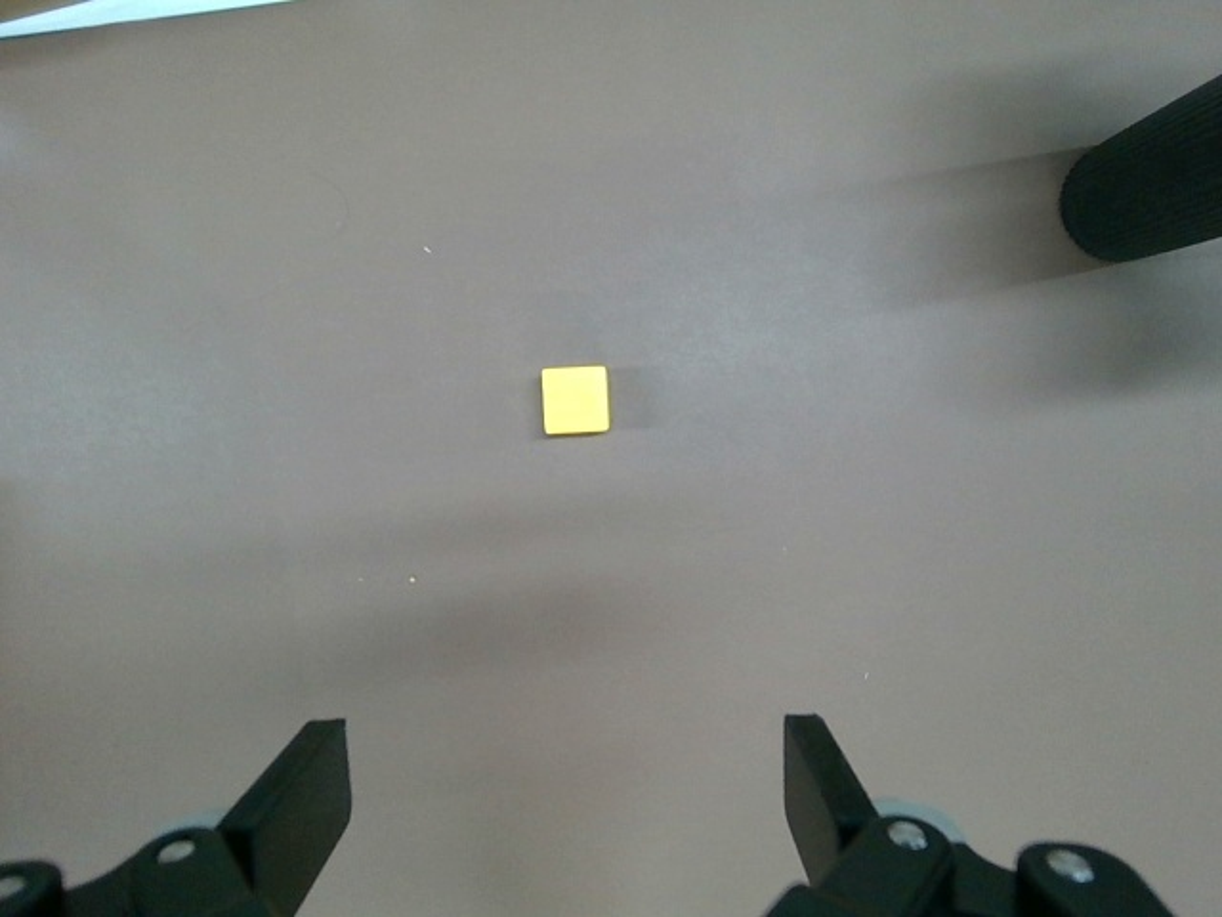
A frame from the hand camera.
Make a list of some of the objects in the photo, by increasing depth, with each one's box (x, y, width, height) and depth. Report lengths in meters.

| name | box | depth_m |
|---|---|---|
| black ribbed cylinder | [1060, 76, 162, 186] | 0.487 |
| yellow cube | [542, 365, 69, 71] | 0.568 |

